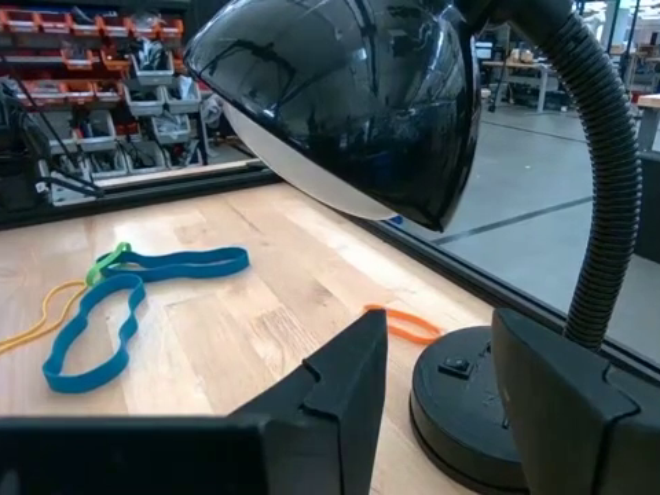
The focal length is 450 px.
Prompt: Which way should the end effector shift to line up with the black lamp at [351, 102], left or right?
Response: left

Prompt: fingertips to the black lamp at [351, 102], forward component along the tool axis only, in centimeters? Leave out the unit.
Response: 7.5

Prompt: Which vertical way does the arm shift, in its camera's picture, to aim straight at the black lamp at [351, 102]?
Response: up

